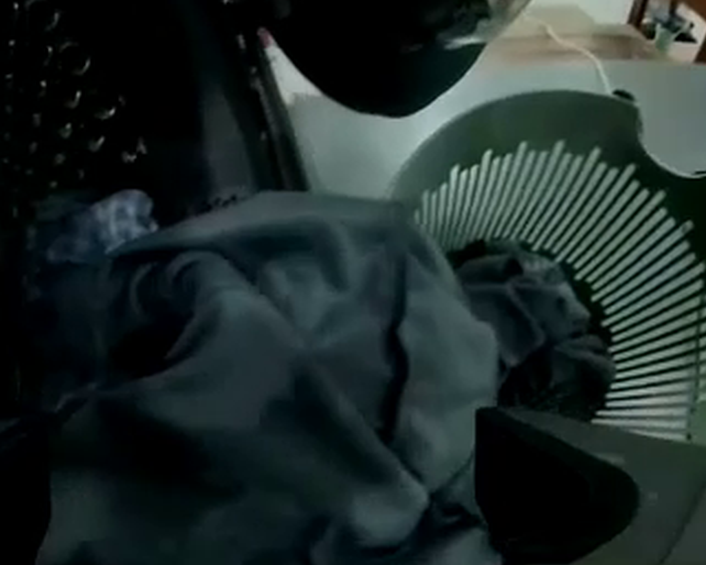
Q1. What's the range from the camera to the spot at (218, 165)?
A1. Its depth is about 0.180 meters.

Q2. Locate a bluish patterned cloth with one point.
A2. (86, 227)

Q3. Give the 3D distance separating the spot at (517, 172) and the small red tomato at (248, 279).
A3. I can't find the small red tomato in this picture.

Q4. what depth is the spot at (218, 117) at
A4. 0.161 meters from the camera.

